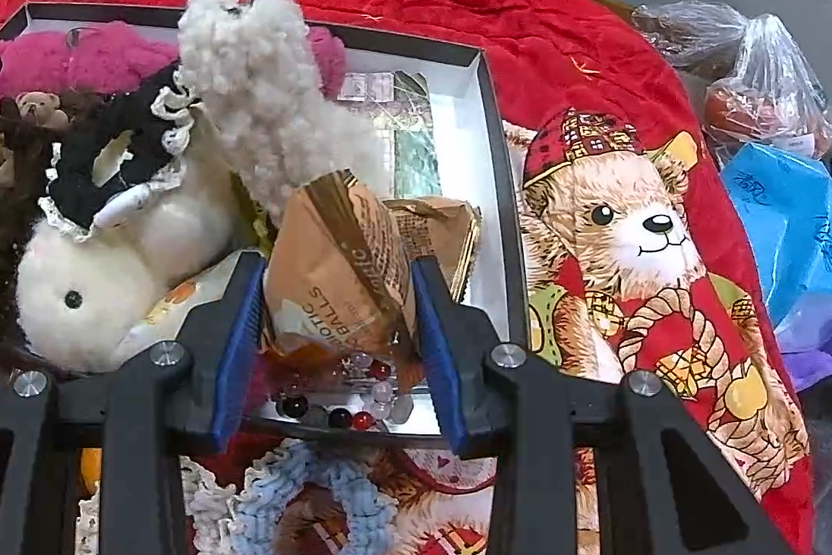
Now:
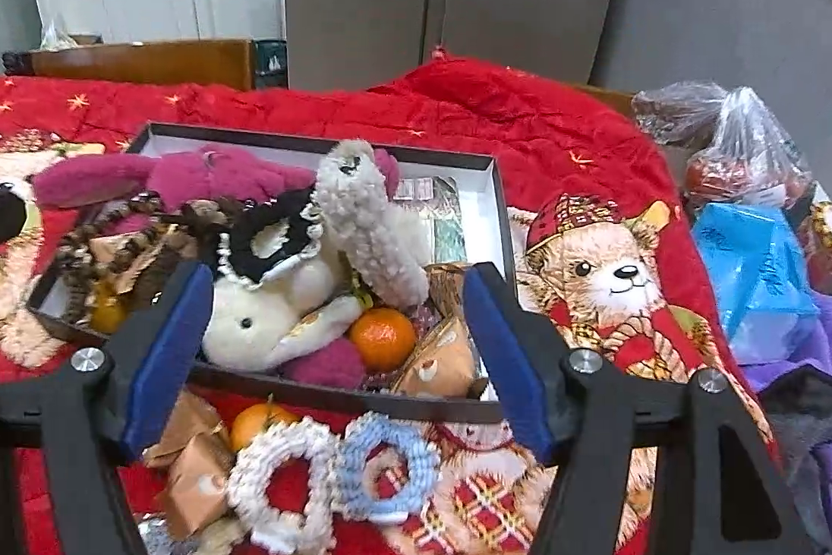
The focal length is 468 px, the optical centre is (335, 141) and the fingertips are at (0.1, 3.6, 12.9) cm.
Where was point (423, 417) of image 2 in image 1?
[373, 443]
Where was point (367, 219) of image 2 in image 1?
[272, 101]
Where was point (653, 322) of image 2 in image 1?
[693, 297]
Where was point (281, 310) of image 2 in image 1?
[132, 278]
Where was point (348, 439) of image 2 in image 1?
[249, 491]
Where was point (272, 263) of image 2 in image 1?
[107, 196]
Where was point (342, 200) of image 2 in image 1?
[223, 62]
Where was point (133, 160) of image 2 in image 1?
out of view
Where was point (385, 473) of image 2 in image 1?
[313, 526]
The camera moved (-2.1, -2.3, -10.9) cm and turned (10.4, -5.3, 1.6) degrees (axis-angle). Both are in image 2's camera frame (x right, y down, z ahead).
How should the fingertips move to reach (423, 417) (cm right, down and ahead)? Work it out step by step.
Same point in image 1: (373, 443)
Lens distortion: large, but it has little effect on this depth
With the camera's turn undone = (373, 443) rotated by (-10.4, 5.3, -1.6) degrees = (438, 585)
Disparity in y = 585 - 417 = 168 px
Pixels from centre = 585 - 141 = 444 px
Depth = (focal length × move down - pixels from centre × move ahead) / disparity = (468 × (-2.3) - 444 × (-10.9)) / 168 = (-1076.4 - (-4839.6)) / 168 = 3763.2 / 168 = 22.4 cm
Right of the camera ≈ 4.9 cm
Down from the camera ≈ 15.4 cm
From the fingertips = (right, down, depth) - fingertips = (4.9, 15.4, 22.4) - (0.1, 3.6, 12.9) = (4.8, 11.8, 9.5) cm
Between the fingers? no
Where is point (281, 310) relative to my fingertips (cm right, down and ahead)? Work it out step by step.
Same point in image 1: (132, 278)
Lens distortion: too large to triangulate
Depth ≈ 23.4 cm
Right of the camera ≈ -2.9 cm
Down from the camera ≈ 8.9 cm
From the fingertips = (right, down, depth) - fingertips = (-2.9, 8.9, 23.4) - (0.1, 3.6, 12.9) = (-3.0, 5.3, 10.5) cm
Between the fingers? no
